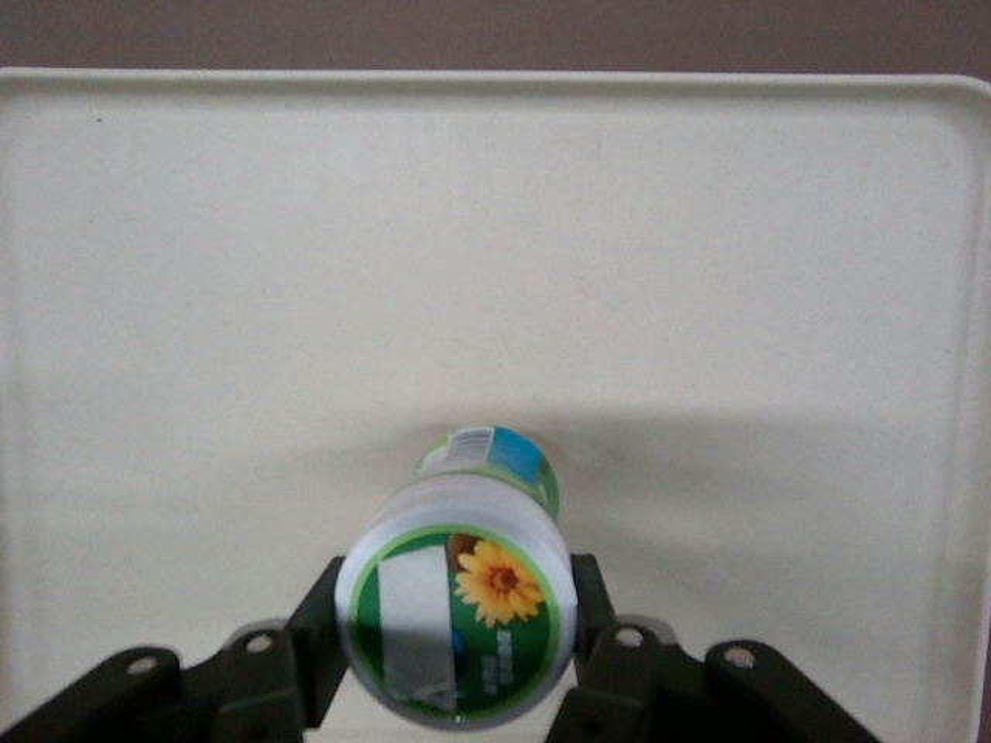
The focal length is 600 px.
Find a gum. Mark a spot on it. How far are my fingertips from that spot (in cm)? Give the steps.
Where the fingertips would meet: at (465, 577), depth ≈ 15.5 cm
Gum: at (457, 612), depth ≈ 12.9 cm
Forward = object depth - fingertip depth = 12.9 - 15.5 = -2.6 cm
Right of the fingertips ≈ 0.0 cm
Down from the fingertips ≈ -0.1 cm
Straight-line distance = sqrt(forward^2 + right^2 + down^2) = sqrt((-2.6)^2 + 0.0^2 + (-0.1)^2) = 2.6 cm
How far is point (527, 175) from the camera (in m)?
0.216
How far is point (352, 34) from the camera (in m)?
0.212
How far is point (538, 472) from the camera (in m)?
0.190
